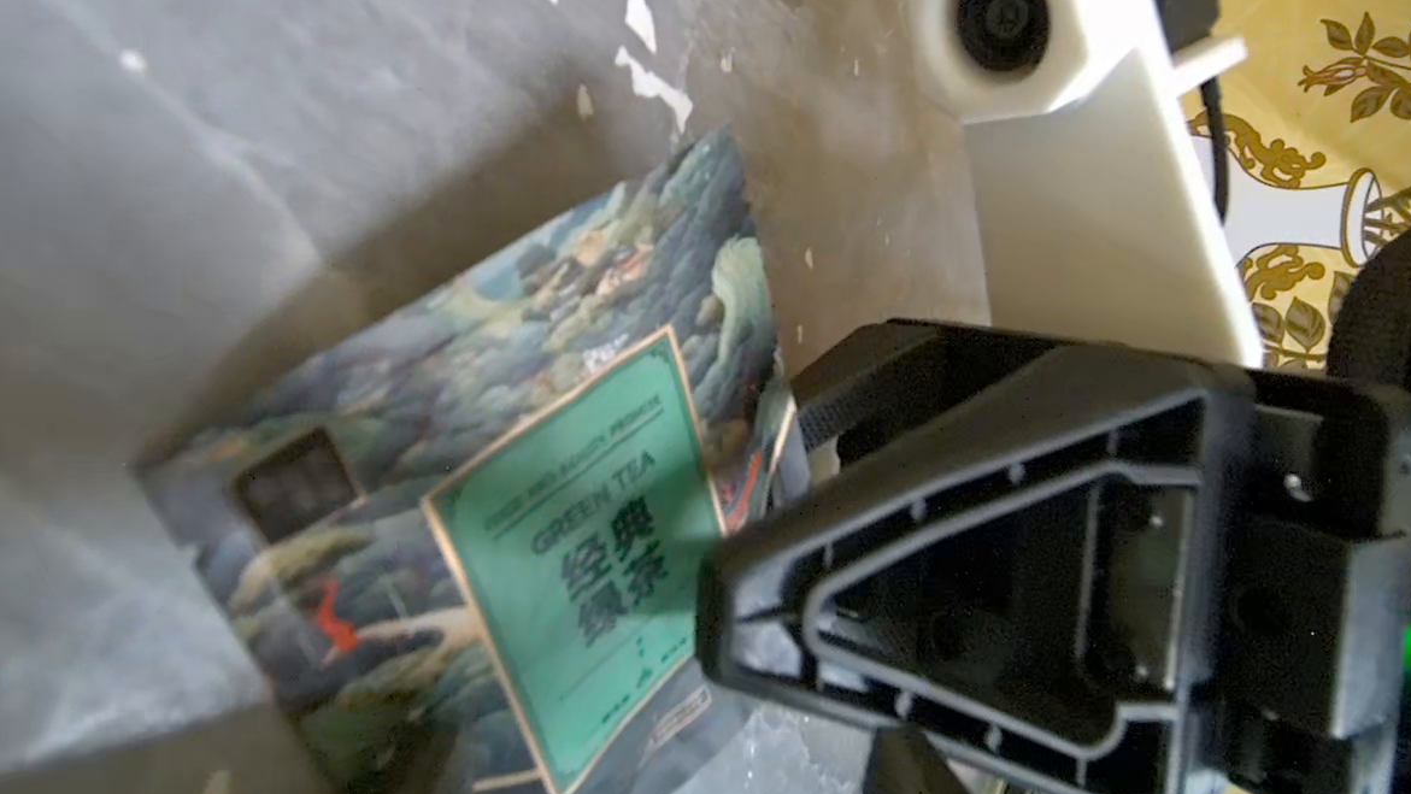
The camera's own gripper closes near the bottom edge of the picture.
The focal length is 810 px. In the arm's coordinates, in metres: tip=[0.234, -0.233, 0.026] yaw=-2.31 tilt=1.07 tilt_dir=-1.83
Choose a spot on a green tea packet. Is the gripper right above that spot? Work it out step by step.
Green tea packet: at (568, 568)
Going straight down, the gripper lands at: (514, 719)
Error right in the picture ≈ 0.009 m
Error up in the picture ≈ 0.017 m
Picture right, in the arm's axes = (cos(yaw), sin(yaw)) = (cos(-2.31), sin(-2.31)) = (-0.674, -0.739)
Picture up, in the arm's axes = (-sin(yaw), cos(yaw)) = (0.739, -0.674)
Move = error right × picture right + error up × picture up = 0.009 × (-0.674, -0.739) + 0.017 × (0.739, -0.674) = (0.006, -0.018) m
New position = tip + move = (0.234, -0.233) + (0.006, -0.018) = (0.240, -0.251) m
Length of the move = √(0.006² + (-0.018)²) = 0.019 m
Lined up (within 0.02 m)? 0.019 < 0.02, so yes
